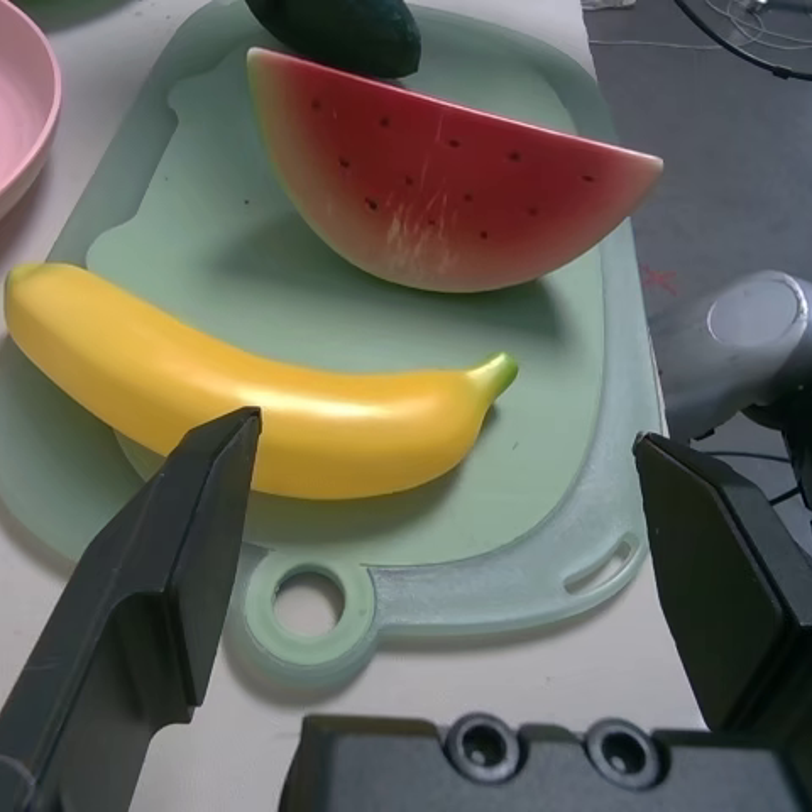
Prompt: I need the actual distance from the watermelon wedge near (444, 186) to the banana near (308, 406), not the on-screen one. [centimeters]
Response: Estimated: 8.9 centimeters.

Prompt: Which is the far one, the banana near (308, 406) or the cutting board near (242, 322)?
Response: The cutting board, it's more distant.

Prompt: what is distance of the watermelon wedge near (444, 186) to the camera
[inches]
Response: Estimated at 8.4 inches.

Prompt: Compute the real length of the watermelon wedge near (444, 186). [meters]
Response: My estimate is 0.111 meters.

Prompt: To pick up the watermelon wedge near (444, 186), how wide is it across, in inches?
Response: Approximately 2.4 inches.

